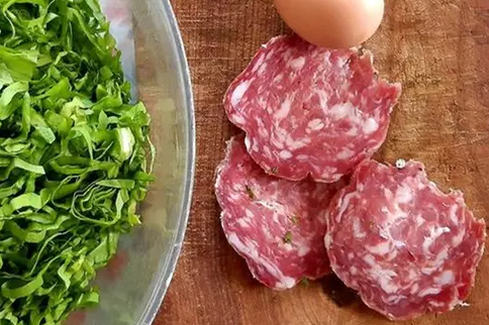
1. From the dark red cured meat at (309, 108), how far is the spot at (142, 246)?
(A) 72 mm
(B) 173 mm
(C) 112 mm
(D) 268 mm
C
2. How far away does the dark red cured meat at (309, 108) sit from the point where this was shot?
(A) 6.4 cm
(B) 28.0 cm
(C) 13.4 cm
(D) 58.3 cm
D
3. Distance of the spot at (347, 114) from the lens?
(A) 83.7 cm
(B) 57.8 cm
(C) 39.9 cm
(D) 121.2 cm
B
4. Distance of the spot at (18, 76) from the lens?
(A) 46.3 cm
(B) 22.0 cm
A
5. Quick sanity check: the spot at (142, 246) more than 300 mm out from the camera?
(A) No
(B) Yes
B
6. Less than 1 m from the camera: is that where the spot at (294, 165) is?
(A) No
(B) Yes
B
